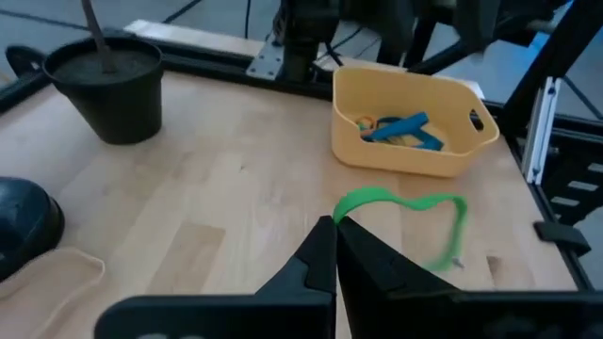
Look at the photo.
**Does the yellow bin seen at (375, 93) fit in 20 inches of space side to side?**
yes

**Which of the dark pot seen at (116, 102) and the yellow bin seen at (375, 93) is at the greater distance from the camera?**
yellow bin

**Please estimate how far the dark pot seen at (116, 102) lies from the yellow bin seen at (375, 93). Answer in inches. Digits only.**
13.5

